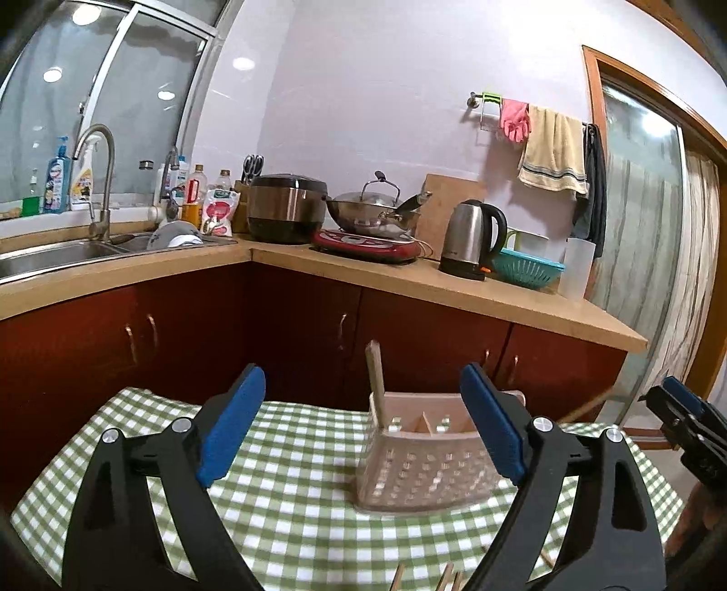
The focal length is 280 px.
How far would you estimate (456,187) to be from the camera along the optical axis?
1.042 meters

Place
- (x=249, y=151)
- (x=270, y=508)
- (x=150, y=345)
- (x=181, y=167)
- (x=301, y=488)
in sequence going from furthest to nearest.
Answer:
(x=249, y=151) > (x=181, y=167) > (x=150, y=345) > (x=301, y=488) > (x=270, y=508)

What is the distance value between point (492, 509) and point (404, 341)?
44.9 centimetres

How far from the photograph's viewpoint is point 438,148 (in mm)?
1054

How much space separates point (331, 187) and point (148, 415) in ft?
3.869

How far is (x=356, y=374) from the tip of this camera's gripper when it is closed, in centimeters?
62.9

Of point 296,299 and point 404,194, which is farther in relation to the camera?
point 404,194

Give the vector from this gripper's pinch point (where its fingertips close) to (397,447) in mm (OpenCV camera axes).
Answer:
(29, 98, 86)

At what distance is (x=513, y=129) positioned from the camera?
823 millimetres

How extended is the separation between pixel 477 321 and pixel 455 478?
16.32 inches

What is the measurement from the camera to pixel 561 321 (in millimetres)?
511

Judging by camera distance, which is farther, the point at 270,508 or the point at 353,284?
the point at 353,284

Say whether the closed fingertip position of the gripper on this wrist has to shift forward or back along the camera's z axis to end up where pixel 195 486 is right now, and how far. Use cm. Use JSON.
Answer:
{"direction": "back", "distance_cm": 8.1}

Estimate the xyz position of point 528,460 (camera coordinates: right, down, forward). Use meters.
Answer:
(0.048, 0.049, 0.061)

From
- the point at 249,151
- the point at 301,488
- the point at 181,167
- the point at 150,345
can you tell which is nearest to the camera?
the point at 301,488

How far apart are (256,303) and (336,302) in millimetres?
277

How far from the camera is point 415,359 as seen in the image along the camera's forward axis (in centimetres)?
66.5

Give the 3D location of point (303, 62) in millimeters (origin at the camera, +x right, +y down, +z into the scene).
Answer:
(-346, -1314, 1160)

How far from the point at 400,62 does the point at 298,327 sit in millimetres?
1280

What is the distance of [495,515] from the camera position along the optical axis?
244 millimetres

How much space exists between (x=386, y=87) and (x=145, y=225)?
1.213m

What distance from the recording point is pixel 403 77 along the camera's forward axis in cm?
102.0

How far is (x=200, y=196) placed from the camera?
0.905m

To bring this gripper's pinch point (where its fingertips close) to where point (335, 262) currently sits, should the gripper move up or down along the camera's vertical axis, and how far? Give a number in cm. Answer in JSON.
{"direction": "up", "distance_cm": 11.4}

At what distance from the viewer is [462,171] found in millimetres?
1042

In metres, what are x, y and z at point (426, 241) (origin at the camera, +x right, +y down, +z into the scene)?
(0.247, -0.208, 1.087)

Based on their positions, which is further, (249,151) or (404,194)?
(249,151)
